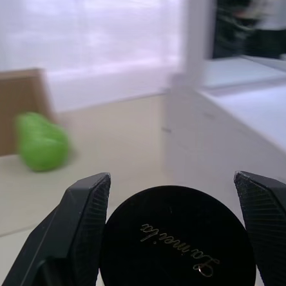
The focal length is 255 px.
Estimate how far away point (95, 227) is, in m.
0.074
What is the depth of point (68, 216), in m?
0.064
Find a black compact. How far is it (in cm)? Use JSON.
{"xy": [177, 247], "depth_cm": 7.8}
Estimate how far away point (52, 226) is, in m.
0.062
